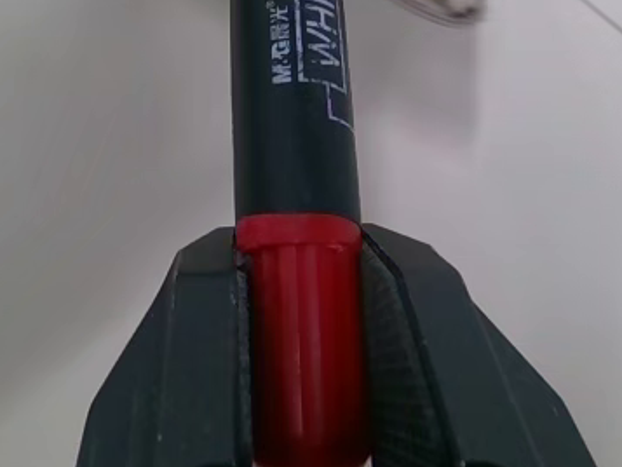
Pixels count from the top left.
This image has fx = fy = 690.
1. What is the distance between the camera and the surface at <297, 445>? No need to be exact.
8 cm
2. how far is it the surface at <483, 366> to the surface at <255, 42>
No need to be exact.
5 cm
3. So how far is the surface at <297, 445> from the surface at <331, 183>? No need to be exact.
3 cm
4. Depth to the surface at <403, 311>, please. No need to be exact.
7 cm
